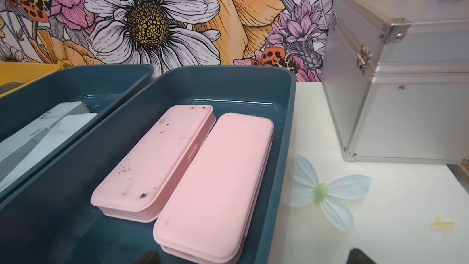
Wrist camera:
Is the pink pencil case seen at (x=131, y=195) positioned to the left or right of the gripper in this frame?
[A] left
[B] right
Answer: [A]
How far should the end effector advance along its axis to be level with the pink pencil case seen at (x=131, y=195)?
[A] 4.2 inches
[B] 2.6 inches
Answer: [A]
